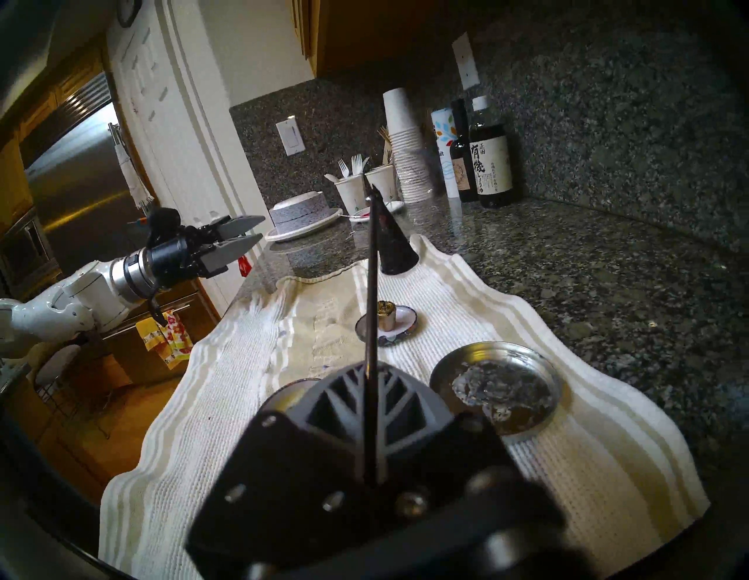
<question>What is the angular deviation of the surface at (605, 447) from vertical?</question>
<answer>55 deg</answer>
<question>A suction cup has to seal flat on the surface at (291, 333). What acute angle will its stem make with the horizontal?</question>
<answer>86 deg</answer>
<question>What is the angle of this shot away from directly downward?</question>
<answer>64 deg</answer>
